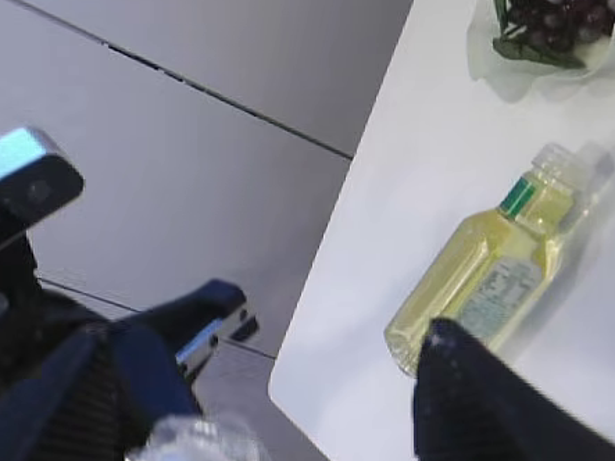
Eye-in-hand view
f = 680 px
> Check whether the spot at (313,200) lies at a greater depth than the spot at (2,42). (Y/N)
Y.
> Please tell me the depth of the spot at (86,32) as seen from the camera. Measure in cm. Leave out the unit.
109.6
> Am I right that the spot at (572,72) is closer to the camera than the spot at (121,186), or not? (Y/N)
Y.
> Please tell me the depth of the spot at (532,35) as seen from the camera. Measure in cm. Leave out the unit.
59.0
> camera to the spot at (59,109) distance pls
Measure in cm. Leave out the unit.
109.3
